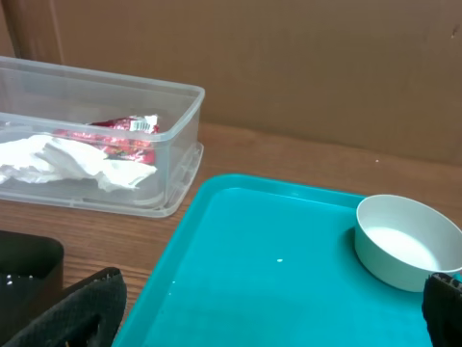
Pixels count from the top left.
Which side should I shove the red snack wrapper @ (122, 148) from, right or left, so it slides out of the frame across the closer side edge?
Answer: right
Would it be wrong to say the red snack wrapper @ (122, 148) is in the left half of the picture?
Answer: no
